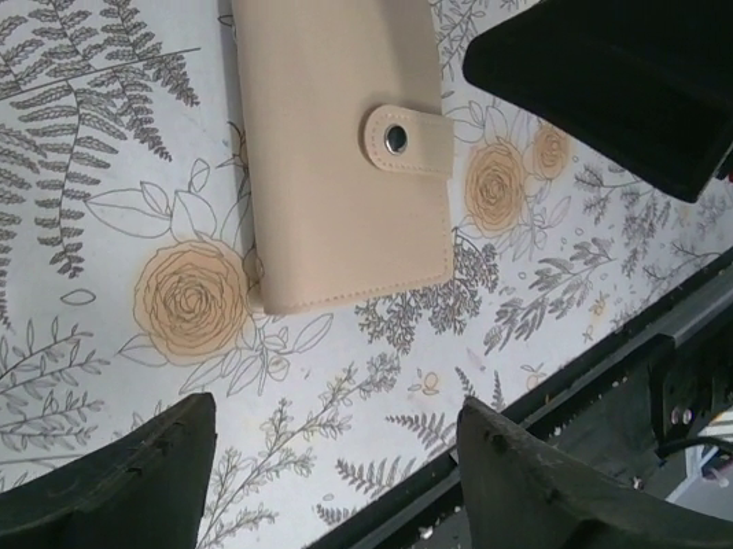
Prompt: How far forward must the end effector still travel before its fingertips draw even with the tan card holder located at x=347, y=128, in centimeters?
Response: 9.5 centimeters.

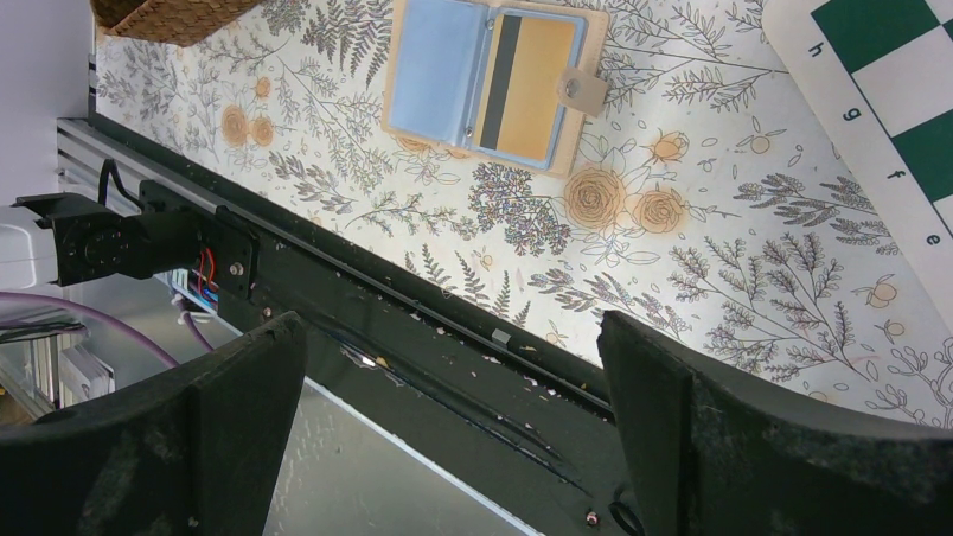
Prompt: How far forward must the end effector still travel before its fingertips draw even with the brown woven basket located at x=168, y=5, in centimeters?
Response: 33.5 centimeters.

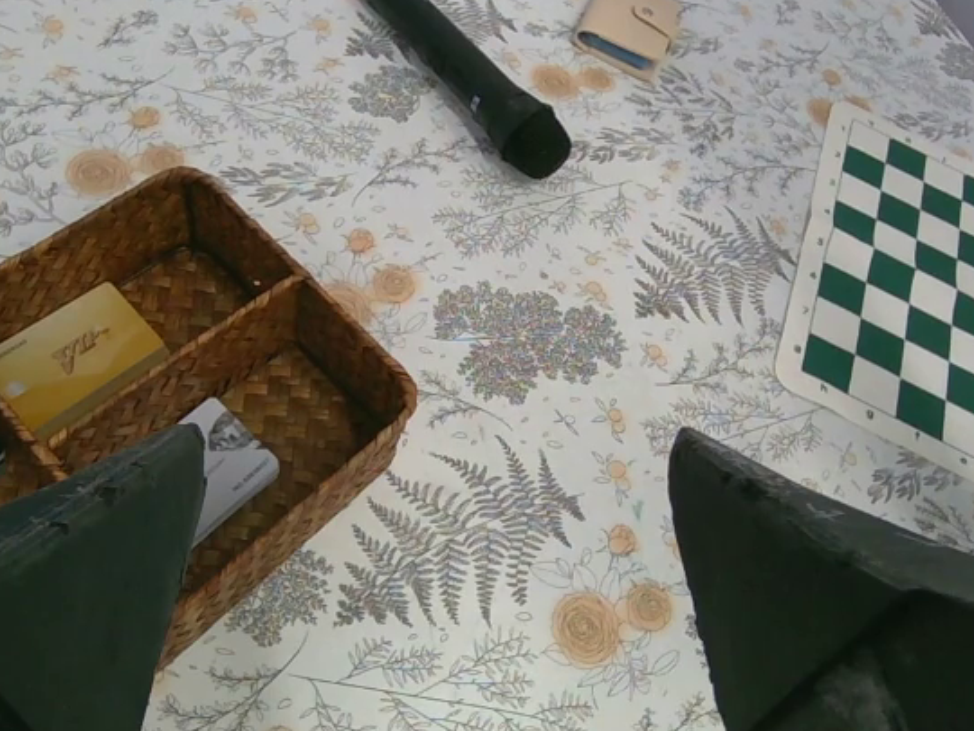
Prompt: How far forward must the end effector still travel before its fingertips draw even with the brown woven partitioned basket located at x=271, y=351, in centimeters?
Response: 20.4 centimeters.

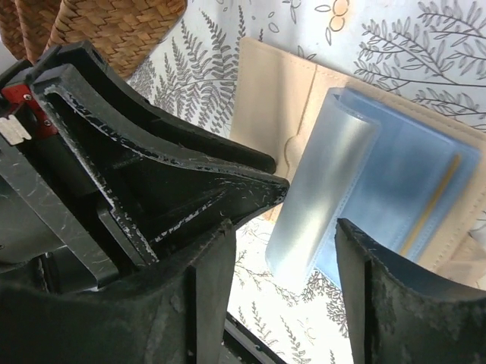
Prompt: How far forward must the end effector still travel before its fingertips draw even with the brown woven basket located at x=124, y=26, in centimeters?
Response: 17.6 centimeters.

